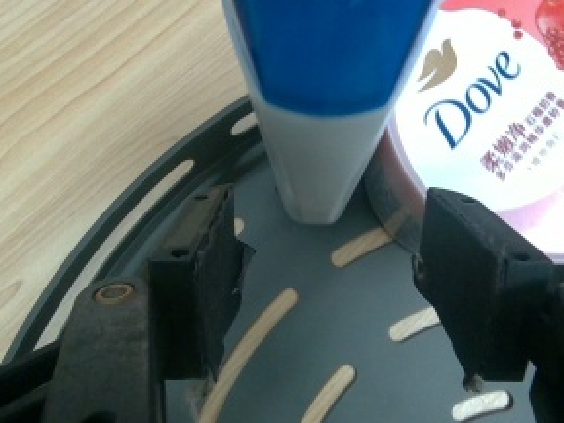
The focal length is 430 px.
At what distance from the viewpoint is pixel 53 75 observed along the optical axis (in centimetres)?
21.6

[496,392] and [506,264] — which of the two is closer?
[506,264]

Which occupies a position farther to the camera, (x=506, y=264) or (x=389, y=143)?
(x=389, y=143)

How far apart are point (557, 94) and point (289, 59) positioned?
10.6cm

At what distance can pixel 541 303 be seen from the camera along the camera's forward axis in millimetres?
72

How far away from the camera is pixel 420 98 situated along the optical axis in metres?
0.125

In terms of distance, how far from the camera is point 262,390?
0.180m

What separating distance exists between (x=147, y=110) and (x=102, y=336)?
16.8 centimetres

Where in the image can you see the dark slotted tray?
[131, 227]

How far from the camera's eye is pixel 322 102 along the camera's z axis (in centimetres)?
6.1

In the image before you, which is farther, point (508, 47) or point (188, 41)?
point (188, 41)

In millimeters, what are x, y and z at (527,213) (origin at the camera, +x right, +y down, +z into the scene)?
(70, 1, 118)

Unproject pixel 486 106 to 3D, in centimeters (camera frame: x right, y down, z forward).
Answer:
(6.1, -3.1, 12.3)

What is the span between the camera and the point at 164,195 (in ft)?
0.615

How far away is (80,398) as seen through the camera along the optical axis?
0.051m

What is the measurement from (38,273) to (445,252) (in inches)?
7.27

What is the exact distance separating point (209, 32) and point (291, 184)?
0.481ft

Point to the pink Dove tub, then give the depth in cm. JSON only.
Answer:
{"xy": [551, 119], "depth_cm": 12.1}

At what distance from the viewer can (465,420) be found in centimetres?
17.3

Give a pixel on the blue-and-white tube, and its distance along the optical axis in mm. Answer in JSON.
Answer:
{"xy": [321, 80], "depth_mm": 58}
